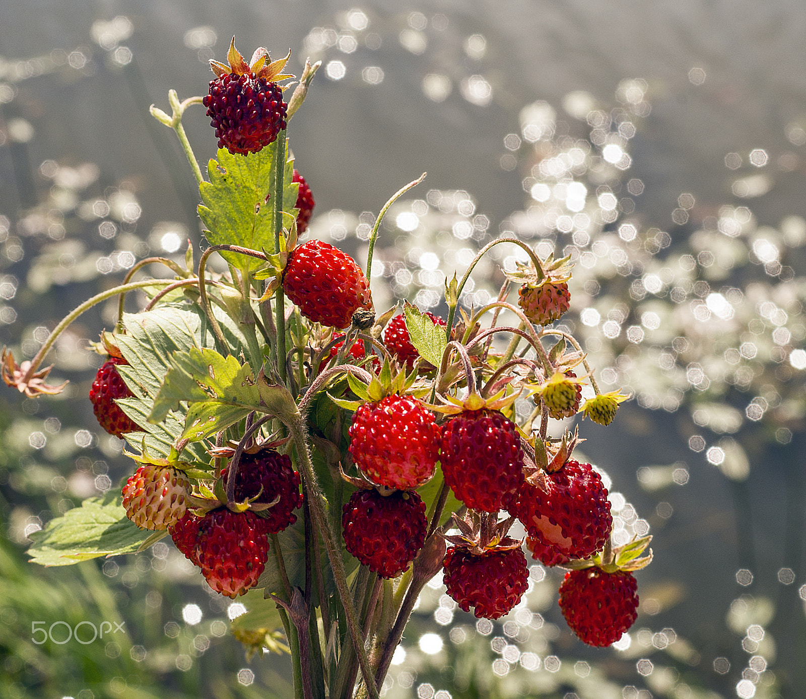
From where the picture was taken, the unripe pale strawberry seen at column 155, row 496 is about 6.4 inches away.
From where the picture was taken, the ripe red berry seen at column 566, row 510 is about 6.4 inches away.
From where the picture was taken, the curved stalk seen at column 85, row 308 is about 7.0 inches away.
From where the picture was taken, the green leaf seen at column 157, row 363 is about 7.1 inches away.
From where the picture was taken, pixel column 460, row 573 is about 6.8 inches away.
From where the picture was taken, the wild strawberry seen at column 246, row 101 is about 6.6 inches away.
